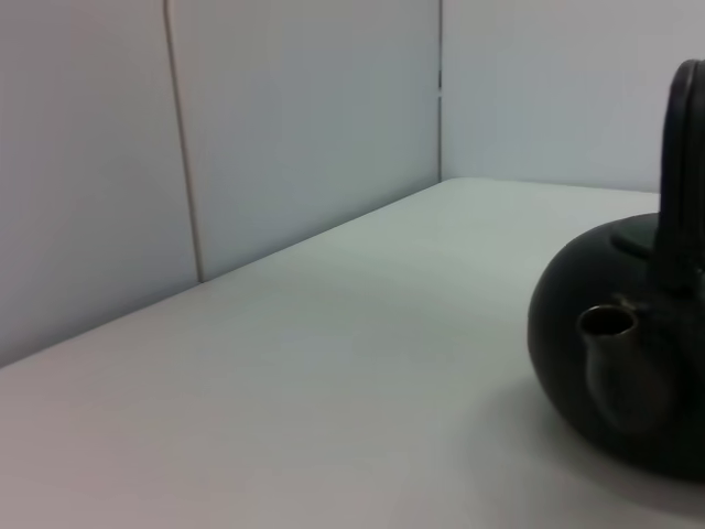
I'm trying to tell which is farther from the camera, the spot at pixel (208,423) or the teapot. the spot at pixel (208,423)
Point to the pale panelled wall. (277,143)
